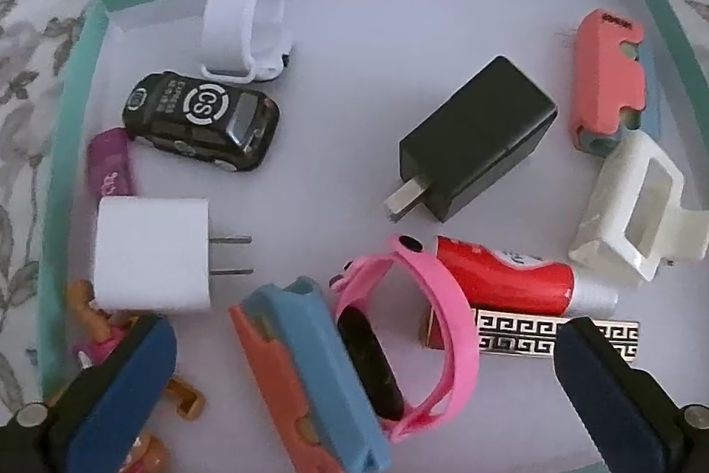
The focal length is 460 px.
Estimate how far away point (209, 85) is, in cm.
16.9
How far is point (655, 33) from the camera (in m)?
0.193
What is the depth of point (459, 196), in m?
0.146
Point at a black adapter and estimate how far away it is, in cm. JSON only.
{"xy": [499, 114], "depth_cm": 14.6}
